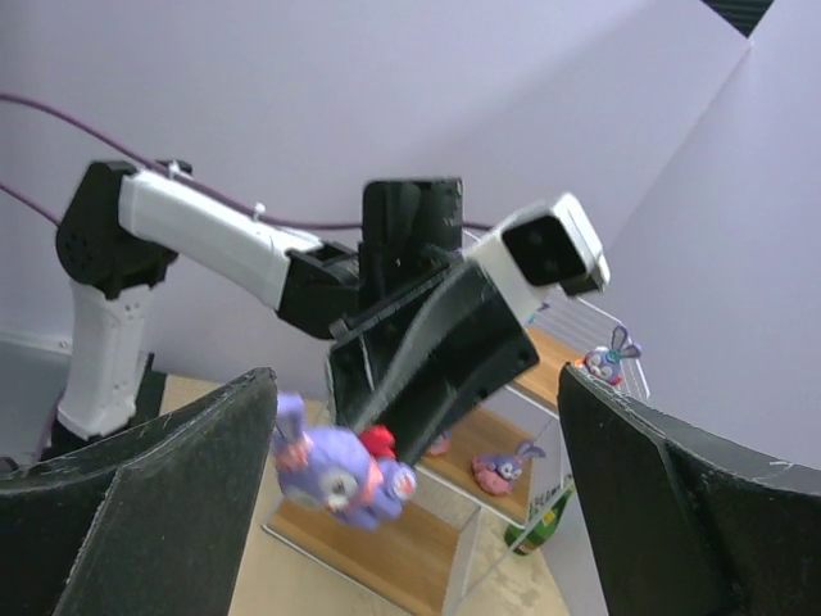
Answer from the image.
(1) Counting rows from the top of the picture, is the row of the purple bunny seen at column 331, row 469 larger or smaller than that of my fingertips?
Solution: larger
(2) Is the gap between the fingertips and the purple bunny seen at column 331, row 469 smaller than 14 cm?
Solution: yes
